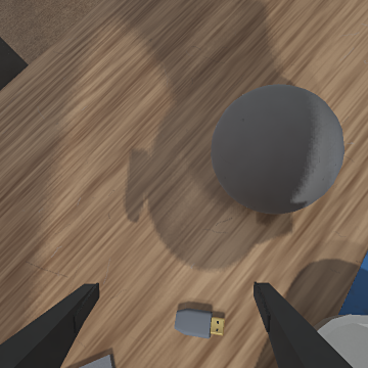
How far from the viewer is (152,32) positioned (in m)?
0.27

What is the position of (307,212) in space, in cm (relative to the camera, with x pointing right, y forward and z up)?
(7.2, 16.4, -1.7)

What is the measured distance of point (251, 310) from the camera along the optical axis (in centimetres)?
15.2

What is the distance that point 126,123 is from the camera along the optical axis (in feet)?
0.77

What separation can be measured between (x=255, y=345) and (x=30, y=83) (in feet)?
1.00

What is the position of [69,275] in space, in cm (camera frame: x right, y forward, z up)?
(-7.6, 19.3, -6.1)

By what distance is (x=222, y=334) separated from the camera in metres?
0.15

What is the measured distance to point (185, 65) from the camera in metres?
0.24

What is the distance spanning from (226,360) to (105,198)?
12.9cm

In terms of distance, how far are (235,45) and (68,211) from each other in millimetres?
187

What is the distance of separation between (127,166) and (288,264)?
0.13 metres

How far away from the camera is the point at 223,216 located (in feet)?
0.58

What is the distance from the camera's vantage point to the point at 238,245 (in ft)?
0.55

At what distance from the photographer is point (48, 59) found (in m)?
0.30
